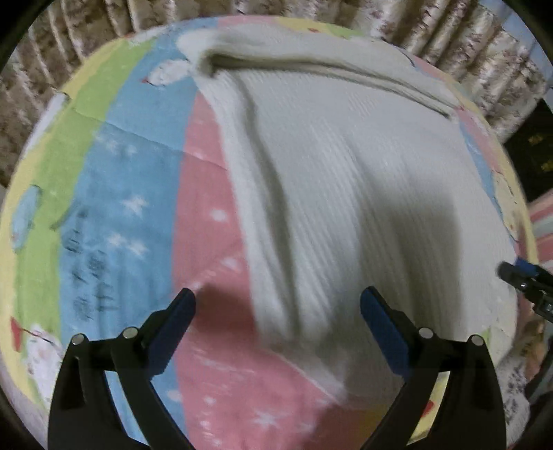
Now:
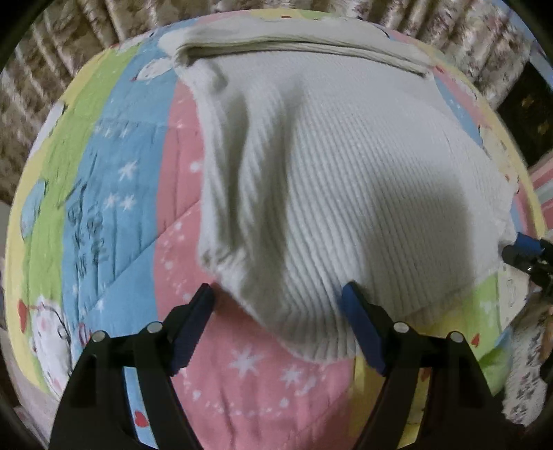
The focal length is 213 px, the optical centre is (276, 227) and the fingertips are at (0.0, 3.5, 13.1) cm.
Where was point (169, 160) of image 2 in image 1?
[187, 202]
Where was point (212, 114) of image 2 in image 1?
[240, 148]
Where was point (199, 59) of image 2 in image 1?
[222, 71]
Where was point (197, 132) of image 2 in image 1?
[221, 169]
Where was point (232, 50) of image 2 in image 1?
[259, 64]
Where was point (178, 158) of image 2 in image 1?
[197, 200]
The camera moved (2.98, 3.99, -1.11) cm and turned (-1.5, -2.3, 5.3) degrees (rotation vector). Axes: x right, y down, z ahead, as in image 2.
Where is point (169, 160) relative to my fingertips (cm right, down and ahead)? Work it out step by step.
Same point in image 1: (187, 202)
Lens distortion: too large to triangulate
Depth ≈ 15.7 cm
Right of the camera ≈ -9.0 cm
Down from the camera ≈ -5.7 cm
From the fingertips = (right, down, depth) - fingertips = (-9.0, -5.7, 15.7) - (0.0, 3.5, 13.1) = (-9.0, -9.2, 2.6) cm
Between the fingers? no
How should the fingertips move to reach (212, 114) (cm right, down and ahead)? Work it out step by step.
Same point in image 1: (240, 148)
Lens distortion: too large to triangulate
Depth ≈ 15.0 cm
Right of the camera ≈ -5.3 cm
Down from the camera ≈ -9.3 cm
From the fingertips = (right, down, depth) - fingertips = (-5.3, -9.3, 15.0) - (0.0, 3.5, 13.1) = (-5.3, -12.8, 1.9) cm
Between the fingers? no
